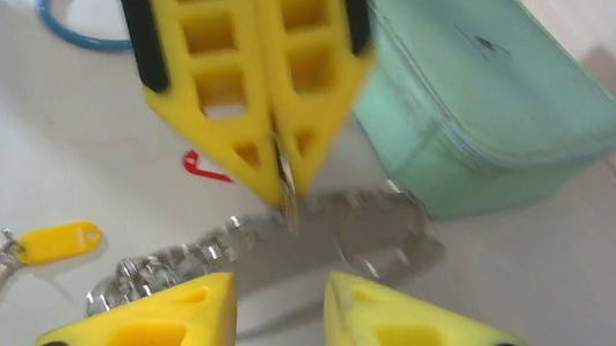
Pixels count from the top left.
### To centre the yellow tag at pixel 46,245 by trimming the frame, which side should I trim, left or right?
right

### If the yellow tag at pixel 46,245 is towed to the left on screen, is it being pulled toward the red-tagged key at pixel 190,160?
no

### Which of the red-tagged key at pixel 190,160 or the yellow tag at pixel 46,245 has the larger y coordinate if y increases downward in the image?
the yellow tag

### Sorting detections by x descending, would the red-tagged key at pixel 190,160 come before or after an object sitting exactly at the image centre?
after

